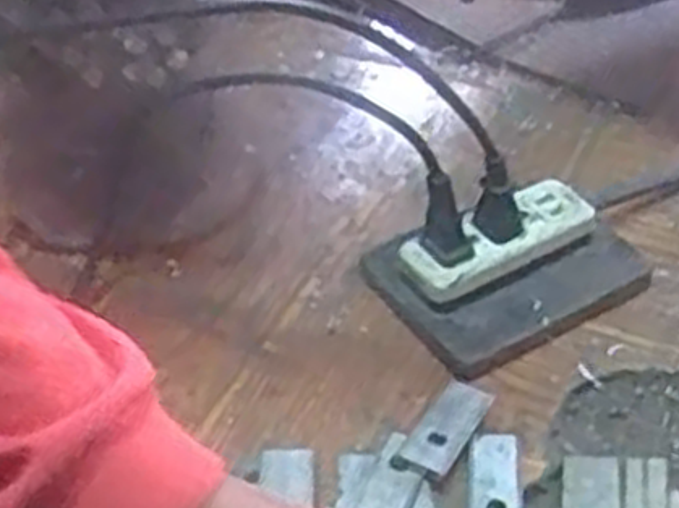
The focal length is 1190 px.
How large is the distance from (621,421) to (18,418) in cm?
33.5

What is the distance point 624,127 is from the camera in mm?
759

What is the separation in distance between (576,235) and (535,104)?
6.51 inches

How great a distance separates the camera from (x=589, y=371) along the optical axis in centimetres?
60.1

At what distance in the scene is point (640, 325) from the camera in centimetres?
61.7

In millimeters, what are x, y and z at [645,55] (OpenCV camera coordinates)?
(214, -139, 807)

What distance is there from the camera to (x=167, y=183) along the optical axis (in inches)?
28.41

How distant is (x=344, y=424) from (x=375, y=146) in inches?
8.91

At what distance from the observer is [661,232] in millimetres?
673

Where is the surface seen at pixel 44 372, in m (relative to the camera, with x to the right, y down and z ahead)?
(-0.081, 0.033, 0.347)

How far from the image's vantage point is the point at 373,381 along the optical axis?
2.019 ft

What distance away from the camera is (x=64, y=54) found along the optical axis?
60.4 cm

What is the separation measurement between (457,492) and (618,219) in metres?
0.209

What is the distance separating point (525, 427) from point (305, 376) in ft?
0.386

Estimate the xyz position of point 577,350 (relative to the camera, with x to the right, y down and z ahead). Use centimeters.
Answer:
(12.5, 5.0, 61.0)

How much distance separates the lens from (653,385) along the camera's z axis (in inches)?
23.41

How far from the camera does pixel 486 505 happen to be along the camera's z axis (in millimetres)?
545

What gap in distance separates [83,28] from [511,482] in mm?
298
